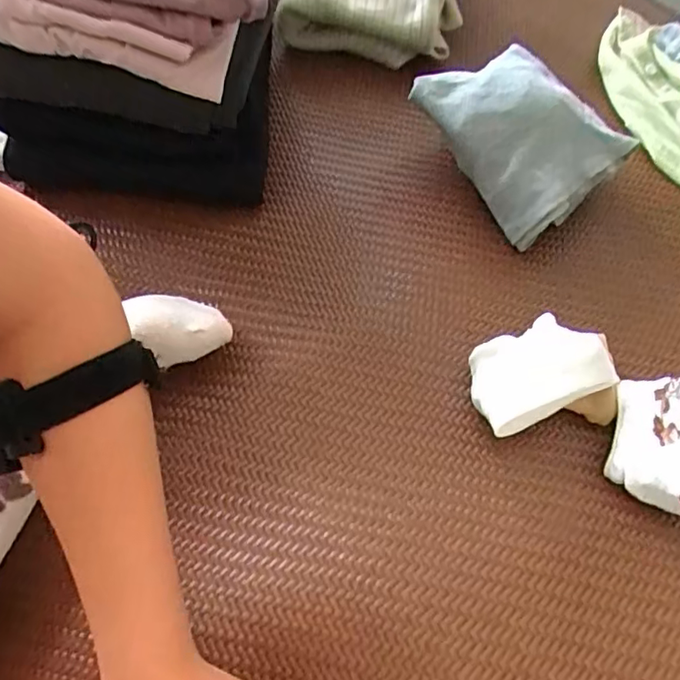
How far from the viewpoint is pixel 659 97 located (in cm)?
61.8

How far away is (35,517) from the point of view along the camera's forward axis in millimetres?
377

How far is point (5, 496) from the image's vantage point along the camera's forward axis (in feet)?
1.130

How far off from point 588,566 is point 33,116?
20.05 inches

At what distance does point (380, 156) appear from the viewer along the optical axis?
1.852 ft

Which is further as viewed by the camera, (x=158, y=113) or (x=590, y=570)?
(x=158, y=113)

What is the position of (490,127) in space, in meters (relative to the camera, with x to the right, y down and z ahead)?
(0.124, -0.176, 0.469)

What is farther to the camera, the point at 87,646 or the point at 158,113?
the point at 158,113

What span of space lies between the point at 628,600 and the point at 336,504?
0.627ft

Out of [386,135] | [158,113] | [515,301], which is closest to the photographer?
[158,113]

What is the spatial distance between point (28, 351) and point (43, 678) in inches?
8.13

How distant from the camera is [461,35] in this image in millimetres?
840

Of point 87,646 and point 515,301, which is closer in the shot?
point 87,646

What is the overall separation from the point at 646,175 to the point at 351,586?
1.598ft

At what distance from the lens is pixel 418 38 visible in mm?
596

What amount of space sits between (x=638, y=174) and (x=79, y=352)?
54.5 centimetres

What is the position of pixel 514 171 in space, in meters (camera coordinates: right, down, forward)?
(0.146, -0.142, 0.476)

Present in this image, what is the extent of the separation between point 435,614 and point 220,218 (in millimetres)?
354

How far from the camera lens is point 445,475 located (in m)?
0.389

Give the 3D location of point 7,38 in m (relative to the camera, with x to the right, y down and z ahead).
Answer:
(-0.223, -0.202, 0.380)

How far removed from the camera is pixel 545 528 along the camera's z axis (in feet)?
1.212

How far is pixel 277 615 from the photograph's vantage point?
12.94 inches

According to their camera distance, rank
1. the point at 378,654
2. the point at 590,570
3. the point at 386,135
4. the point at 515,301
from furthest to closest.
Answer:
the point at 386,135 → the point at 515,301 → the point at 590,570 → the point at 378,654
